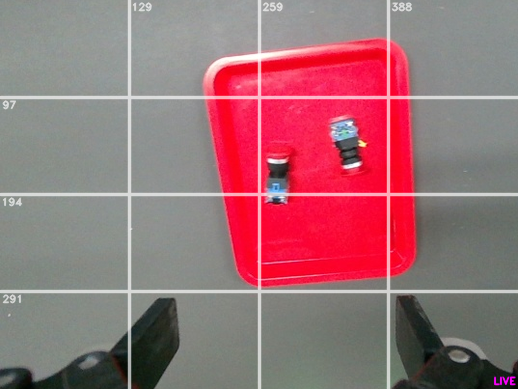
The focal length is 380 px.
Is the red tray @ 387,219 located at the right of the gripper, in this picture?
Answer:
Yes.
